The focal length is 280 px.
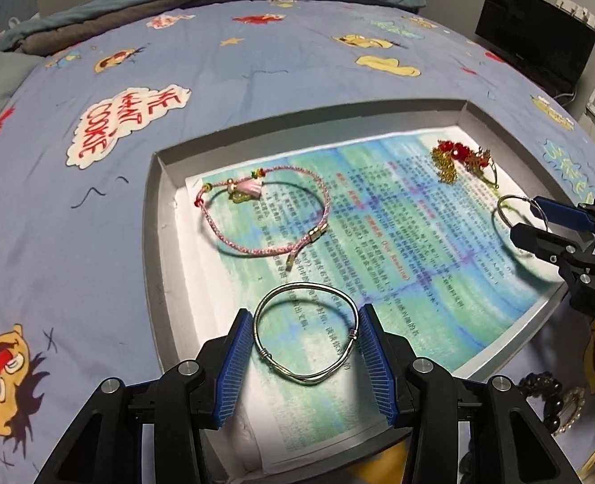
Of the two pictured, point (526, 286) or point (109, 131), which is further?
point (109, 131)

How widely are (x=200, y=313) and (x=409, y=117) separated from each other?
226 mm

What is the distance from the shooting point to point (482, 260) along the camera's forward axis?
0.154 metres

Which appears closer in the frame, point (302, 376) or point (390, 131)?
point (302, 376)

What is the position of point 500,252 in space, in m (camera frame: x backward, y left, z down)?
(-0.157, -0.143, 0.007)

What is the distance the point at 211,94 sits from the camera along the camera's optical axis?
260 millimetres

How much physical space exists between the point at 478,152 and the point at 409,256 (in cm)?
13.6

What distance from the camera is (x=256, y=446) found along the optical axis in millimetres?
97

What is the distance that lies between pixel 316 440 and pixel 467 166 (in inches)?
9.24

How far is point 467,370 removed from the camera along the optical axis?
0.359 ft

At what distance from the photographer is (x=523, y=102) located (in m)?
0.351

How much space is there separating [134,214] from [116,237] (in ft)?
0.069

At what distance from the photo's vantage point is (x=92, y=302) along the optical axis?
131 millimetres

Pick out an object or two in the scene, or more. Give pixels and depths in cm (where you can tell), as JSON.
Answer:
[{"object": "pink cord bracelet", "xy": [262, 215]}, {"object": "grey tray", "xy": [153, 237], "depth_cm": 13.0}, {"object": "silver wire bangle", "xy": [307, 287]}, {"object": "black screen", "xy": [531, 35]}, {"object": "red-and-gold ornament", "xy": [464, 159], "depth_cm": 20.5}]

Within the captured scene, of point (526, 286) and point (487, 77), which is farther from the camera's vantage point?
point (487, 77)

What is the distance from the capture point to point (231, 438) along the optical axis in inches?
3.85

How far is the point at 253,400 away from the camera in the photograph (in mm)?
109

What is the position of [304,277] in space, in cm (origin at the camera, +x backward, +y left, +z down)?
(-14.6, -0.4, 1.9)
